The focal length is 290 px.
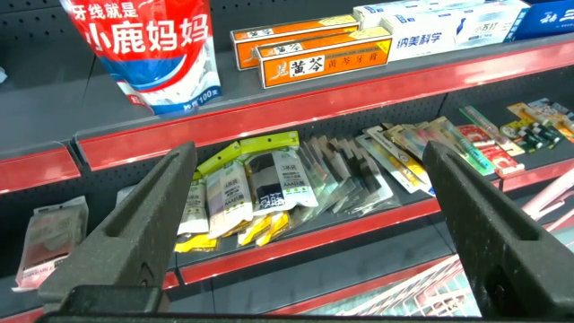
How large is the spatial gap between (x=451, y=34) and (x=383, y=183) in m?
0.402

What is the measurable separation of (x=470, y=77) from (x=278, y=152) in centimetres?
43.6

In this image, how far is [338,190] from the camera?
2.395ft

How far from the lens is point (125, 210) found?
0.287ft

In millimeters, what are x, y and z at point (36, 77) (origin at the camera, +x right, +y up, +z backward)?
(-377, 125, -451)

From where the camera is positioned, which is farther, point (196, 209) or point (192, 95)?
point (196, 209)

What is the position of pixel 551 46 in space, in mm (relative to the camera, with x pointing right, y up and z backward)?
(434, 184, -479)

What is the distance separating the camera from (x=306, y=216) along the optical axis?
67.5 centimetres

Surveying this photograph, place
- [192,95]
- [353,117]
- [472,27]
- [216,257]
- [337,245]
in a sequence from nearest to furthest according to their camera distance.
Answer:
[192,95] → [472,27] → [216,257] → [353,117] → [337,245]

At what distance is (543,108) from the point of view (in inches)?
40.03

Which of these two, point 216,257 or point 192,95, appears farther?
point 216,257

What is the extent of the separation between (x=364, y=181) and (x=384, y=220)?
0.348 feet

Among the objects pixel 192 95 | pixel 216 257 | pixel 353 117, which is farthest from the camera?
pixel 353 117

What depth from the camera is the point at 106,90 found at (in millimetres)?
420

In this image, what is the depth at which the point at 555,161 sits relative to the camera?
2.902 ft

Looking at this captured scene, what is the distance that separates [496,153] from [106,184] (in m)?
1.106

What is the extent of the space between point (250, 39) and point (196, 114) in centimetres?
12.9

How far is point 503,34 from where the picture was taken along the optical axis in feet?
1.520

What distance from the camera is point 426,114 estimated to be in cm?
96.1

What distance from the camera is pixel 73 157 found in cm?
35.9

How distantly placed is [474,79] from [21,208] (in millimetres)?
1052

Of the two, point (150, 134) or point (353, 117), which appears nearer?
point (150, 134)

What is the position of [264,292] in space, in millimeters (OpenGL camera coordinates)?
(-65, -427, -952)
